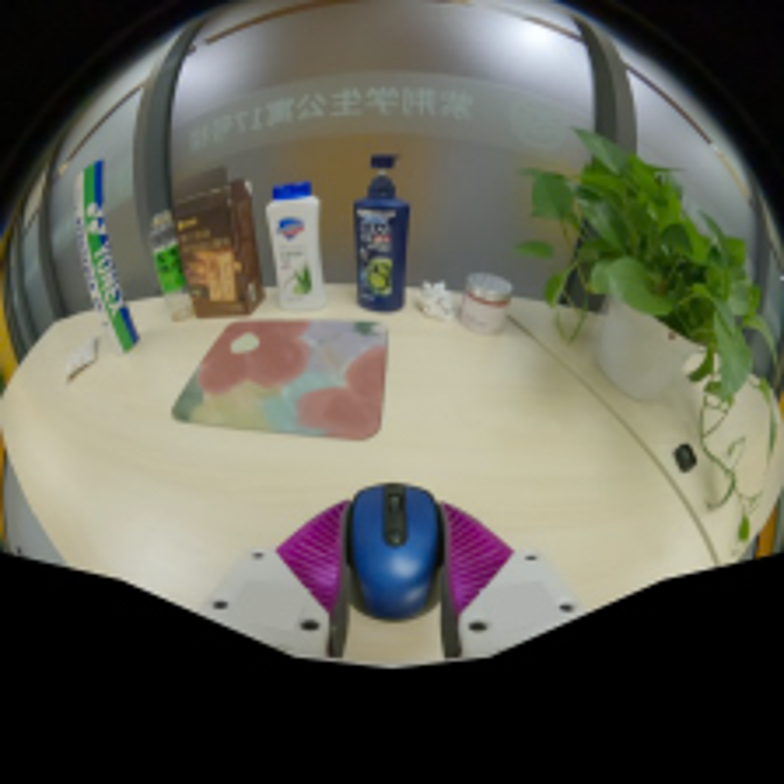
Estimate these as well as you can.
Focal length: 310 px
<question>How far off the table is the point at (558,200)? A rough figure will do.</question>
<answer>9 inches</answer>
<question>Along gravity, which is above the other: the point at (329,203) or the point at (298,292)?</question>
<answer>the point at (329,203)</answer>
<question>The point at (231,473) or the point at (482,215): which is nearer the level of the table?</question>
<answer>the point at (231,473)</answer>
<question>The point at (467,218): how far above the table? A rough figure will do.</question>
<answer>5 inches</answer>
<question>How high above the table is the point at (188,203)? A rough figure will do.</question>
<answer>8 inches</answer>
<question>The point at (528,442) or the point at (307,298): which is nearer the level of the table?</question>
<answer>the point at (528,442)</answer>
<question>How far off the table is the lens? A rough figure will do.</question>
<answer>9 inches</answer>
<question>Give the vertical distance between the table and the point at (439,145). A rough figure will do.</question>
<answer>11 inches</answer>
